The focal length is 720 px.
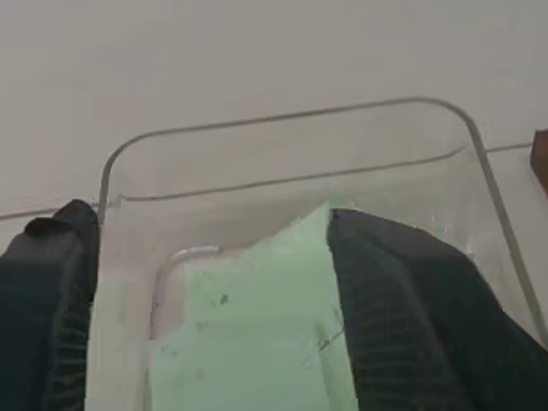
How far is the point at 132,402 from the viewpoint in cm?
20.0

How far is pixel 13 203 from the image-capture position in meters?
0.27

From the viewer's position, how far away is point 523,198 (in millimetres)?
242

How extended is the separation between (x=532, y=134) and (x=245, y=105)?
104 millimetres

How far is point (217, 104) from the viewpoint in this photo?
0.29 meters

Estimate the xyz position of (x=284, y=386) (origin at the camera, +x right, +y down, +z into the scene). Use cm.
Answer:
(0.2, 4.8, 19.6)

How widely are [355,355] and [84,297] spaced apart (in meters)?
0.04

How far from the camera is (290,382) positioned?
19.6cm

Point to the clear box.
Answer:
(301, 142)

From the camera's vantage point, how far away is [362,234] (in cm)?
9.2

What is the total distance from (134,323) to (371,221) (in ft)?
0.44

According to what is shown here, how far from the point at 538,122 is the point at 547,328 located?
81 millimetres

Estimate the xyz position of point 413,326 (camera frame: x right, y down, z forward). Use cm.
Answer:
(1.3, 1.2, 7.3)

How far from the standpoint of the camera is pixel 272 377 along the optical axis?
0.651 ft

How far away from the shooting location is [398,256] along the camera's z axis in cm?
8.2
